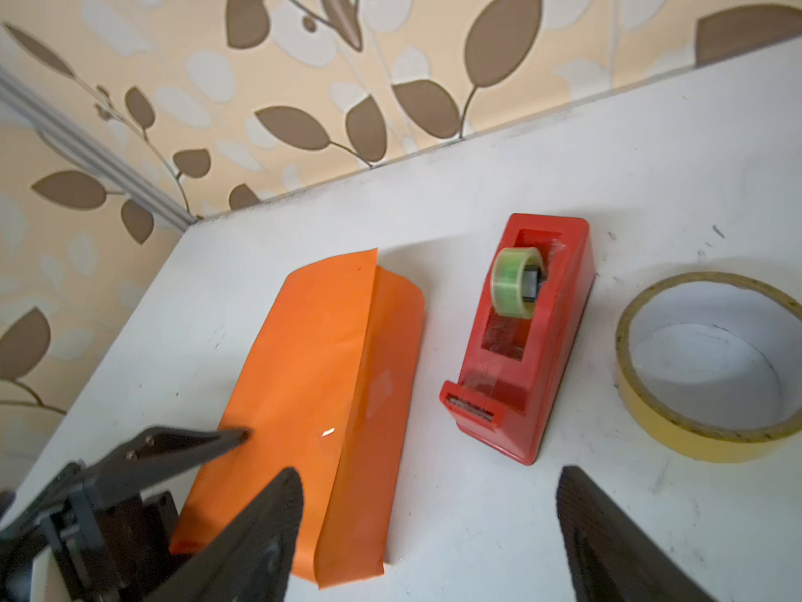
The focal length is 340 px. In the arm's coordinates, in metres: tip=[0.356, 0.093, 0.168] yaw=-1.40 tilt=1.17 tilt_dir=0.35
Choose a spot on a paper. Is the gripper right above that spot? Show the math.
Paper: pixel (322, 364)
Where the gripper would land: (527, 532)
Gap right in the image ≈ -0.118 m
Gap up in the image ≈ 0.097 m
Image right, in the arm's axes = (cos(yaw), sin(yaw)) = (cos(-1.40), sin(-1.40)) = (0.170, -0.985)
Image up, in the arm's axes = (-sin(yaw), cos(yaw)) = (0.985, 0.170)
Move = gap right · image right + gap up · image up = -0.118 · (0.170, -0.985) + 0.097 · (0.985, 0.170) = (0.075, 0.133) m
New position = tip + move = (0.356, 0.093) + (0.075, 0.133) = (0.431, 0.226) m
Length of the move = √(0.075² + 0.133²) = 0.153 m
Lined up (within 0.02 m)? 0.153 ≥ 0.02, so no
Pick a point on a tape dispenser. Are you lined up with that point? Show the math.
Tape dispenser: pixel (520, 334)
Where the gripper would land: (527, 532)
Gap right in the image ≈ 0.023 m (measured in the arm's xy plane; from this camera angle, the point appears left of the landing spot)
Gap up in the image ≈ 0.100 m
Image right, in the arm's axes = (cos(yaw), sin(yaw)) = (cos(-1.40), sin(-1.40)) = (0.170, -0.985)
Image up, in the arm's axes = (-sin(yaw), cos(yaw)) = (0.985, 0.170)
Move = gap right · image right + gap up · image up = 0.023 · (0.170, -0.985) + 0.100 · (0.985, 0.170) = (0.102, -0.006) m
New position = tip + move = (0.356, 0.093) + (0.102, -0.006) = (0.458, 0.087) m
Length of the move = √(0.102² + (-0.006)²) = 0.102 m
Lined up (within 0.02 m)? 0.102 ≥ 0.02, so no
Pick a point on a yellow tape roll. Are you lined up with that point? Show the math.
Yellow tape roll: pixel (723, 364)
Where the gripper would land: (527, 532)
Gap right in the image ≈ 0.138 m
Gap up in the image ≈ 0.076 m
Image right, in the arm's axes = (cos(yaw), sin(yaw)) = (cos(-1.40), sin(-1.40)) = (0.170, -0.985)
Image up, in the arm's axes = (-sin(yaw), cos(yaw)) = (0.985, 0.170)
Move = gap right · image right + gap up · image up = 0.138 · (0.170, -0.985) + 0.076 · (0.985, 0.170) = (0.098, -0.123) m
New position = tip + move = (0.356, 0.093) + (0.098, -0.123) = (0.454, -0.030) m
Length of the move = √(0.098² + (-0.123)²) = 0.157 m
Lined up (within 0.02 m)? 0.157 ≥ 0.02, so no
